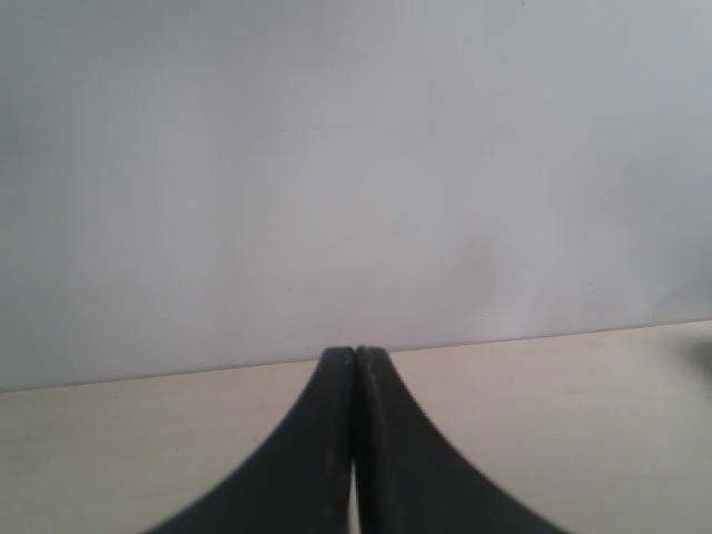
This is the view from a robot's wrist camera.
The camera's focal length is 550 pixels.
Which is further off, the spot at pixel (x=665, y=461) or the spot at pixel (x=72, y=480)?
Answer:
the spot at pixel (x=665, y=461)
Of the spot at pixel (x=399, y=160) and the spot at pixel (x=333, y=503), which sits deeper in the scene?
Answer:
the spot at pixel (x=399, y=160)
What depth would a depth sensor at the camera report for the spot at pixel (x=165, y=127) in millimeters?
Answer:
638 mm
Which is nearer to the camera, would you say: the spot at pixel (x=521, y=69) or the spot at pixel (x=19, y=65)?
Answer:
the spot at pixel (x=19, y=65)
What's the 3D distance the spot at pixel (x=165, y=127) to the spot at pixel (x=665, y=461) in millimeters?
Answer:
744 mm
